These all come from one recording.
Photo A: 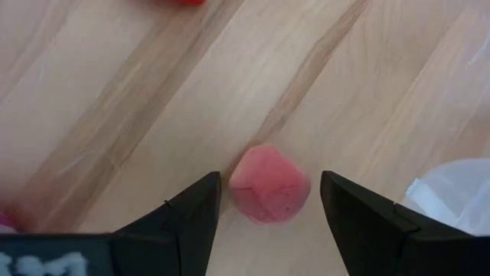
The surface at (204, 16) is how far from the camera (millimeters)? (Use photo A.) I'd say 102 mm.
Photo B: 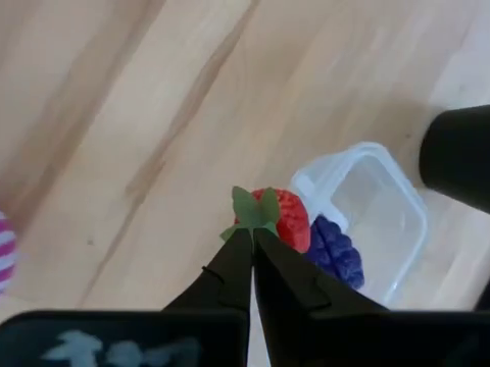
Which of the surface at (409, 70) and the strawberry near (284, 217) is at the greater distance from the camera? The surface at (409, 70), by depth.
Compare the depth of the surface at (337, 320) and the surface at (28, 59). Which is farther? It's the surface at (28, 59).
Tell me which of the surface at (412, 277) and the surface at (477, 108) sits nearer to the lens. The surface at (477, 108) is nearer the lens.
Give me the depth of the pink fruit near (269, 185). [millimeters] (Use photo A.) The depth is 109 mm.
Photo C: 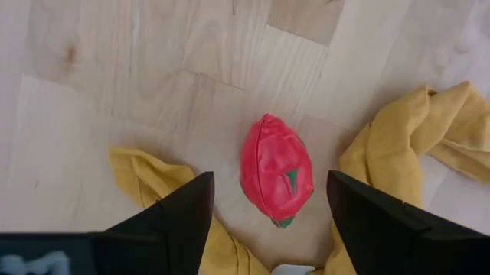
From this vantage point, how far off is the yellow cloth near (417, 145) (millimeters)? 173 mm or so.
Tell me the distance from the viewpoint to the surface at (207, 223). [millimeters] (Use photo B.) It's about 220 mm away.
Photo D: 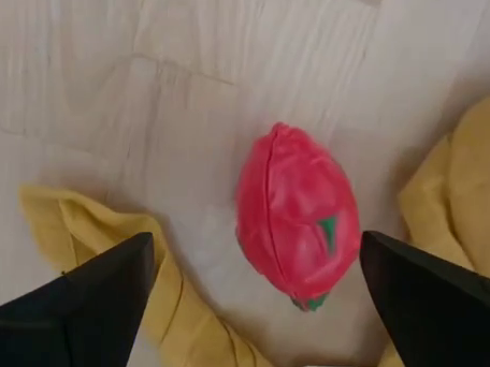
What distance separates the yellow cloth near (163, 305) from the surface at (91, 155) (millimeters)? Around 72 mm, point to point.
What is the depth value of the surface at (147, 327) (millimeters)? Roughly 149 mm from the viewpoint.
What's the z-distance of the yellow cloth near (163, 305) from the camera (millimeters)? 147 mm, roughly.
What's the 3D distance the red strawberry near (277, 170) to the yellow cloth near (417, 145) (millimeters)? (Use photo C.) That's roughly 107 mm.
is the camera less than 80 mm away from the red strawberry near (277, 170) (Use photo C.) no
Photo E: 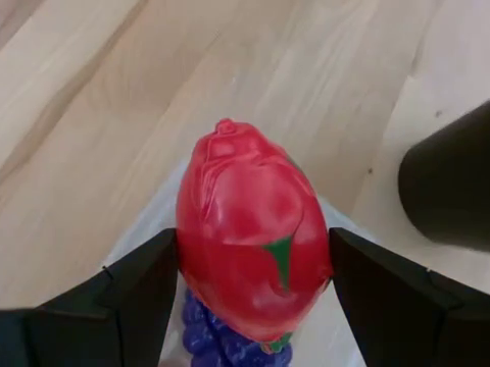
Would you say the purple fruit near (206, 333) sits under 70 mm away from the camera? no
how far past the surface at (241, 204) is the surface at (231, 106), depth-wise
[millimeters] The gap is 129 mm.
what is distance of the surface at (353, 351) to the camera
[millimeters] About 213 mm from the camera.
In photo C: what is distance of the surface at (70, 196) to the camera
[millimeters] It's about 178 mm away.
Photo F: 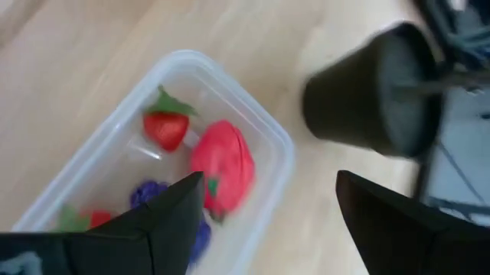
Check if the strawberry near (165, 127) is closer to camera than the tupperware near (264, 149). yes
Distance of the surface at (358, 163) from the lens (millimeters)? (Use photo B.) It's about 235 mm away.
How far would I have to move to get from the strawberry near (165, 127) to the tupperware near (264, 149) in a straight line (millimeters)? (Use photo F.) They're about 108 mm apart.
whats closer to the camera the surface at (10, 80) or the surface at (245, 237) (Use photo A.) The surface at (10, 80) is nearer the lens.
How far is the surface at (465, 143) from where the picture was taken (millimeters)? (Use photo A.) Looks like 145 mm.
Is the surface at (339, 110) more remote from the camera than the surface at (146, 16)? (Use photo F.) yes
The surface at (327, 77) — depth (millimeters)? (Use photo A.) The depth is 118 mm.
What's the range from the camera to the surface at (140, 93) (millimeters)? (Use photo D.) Roughly 142 mm from the viewpoint.
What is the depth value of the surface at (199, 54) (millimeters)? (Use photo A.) Roughly 103 mm.
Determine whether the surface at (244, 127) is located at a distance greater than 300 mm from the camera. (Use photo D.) no
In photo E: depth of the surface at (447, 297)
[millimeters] About 64 mm.
